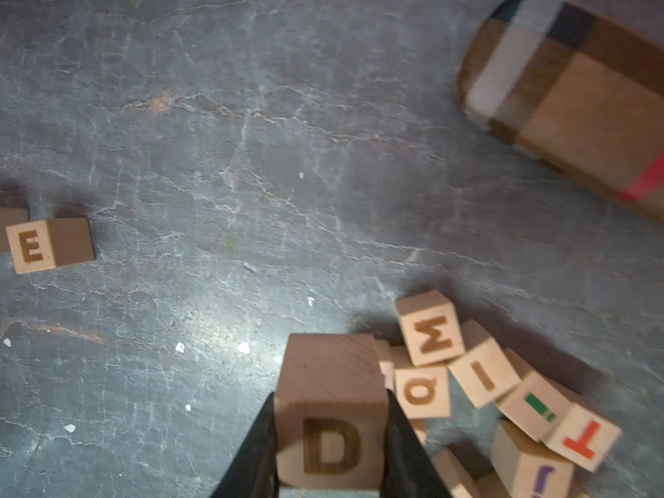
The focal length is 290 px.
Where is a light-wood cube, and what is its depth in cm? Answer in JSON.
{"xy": [330, 399], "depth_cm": 8.5}
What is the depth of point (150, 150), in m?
0.202
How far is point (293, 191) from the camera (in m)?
0.195
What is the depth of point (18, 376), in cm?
23.0
